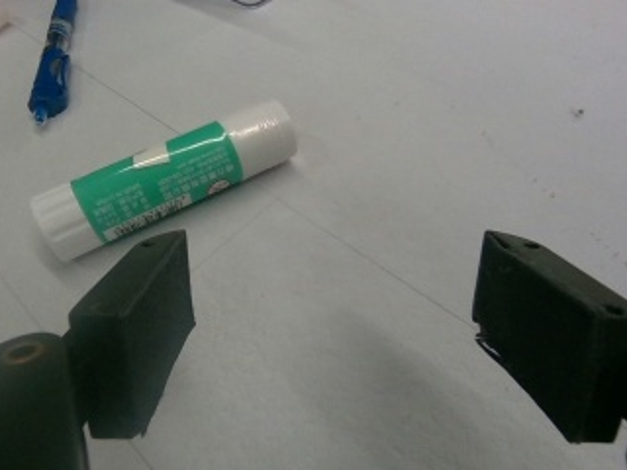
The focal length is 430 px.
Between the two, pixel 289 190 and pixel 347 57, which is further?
pixel 347 57

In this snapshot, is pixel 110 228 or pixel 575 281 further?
pixel 110 228

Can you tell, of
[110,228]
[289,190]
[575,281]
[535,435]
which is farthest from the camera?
[289,190]

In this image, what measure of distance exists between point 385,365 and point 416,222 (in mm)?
58

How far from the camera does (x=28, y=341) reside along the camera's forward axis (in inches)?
2.44

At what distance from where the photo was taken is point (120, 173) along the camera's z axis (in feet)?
0.471

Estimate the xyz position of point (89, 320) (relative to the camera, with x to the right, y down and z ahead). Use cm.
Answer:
(-3.3, 1.3, 6.2)

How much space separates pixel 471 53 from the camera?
23.2cm

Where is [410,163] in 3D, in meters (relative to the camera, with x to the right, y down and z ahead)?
(0.041, -0.030, 0.182)

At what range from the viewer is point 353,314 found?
0.141m

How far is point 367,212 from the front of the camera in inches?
6.54

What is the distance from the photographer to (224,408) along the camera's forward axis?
0.122 m

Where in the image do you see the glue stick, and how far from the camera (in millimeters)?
[163, 179], 148 millimeters

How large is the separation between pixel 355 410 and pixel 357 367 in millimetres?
13

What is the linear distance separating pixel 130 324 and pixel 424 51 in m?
0.222

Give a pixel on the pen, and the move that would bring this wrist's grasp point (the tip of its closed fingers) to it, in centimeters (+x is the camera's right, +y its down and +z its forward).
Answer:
[53, 59], offset (-14.1, -9.9, 10.5)

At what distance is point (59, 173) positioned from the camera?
7.11 inches

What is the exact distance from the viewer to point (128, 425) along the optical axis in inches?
2.60

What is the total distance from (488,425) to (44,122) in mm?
222
